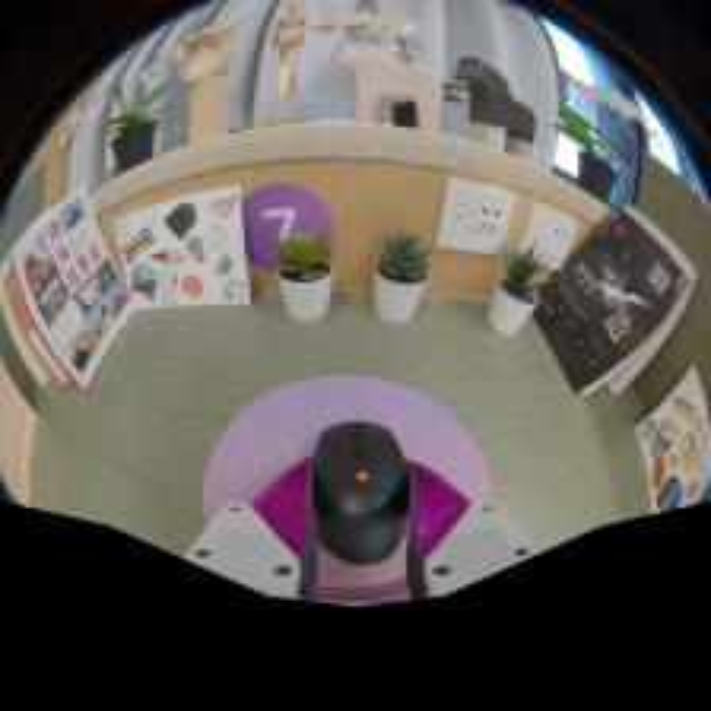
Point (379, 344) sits 11.7 inches from the camera.
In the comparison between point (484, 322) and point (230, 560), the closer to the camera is point (230, 560).
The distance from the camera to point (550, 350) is 12.1 inches.
